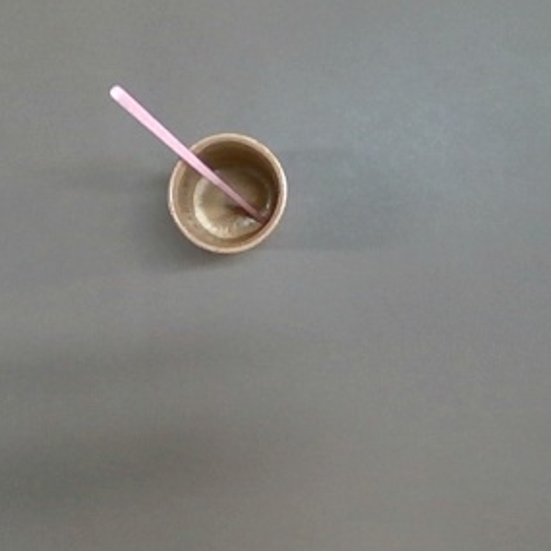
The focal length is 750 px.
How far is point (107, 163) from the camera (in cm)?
62.6
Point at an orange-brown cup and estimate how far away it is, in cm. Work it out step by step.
Location: (207, 217)
Edge pixels: (186, 236), (269, 152)
Size in the image = √((269 − 186)² + (236 − 152)²) = 118 px
Real size ≈ 8.8 cm
Depth = focal length × real size / size in the image = 750 × 8.8 / 118 = 55.9 cm
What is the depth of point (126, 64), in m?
0.614
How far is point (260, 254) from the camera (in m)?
0.634
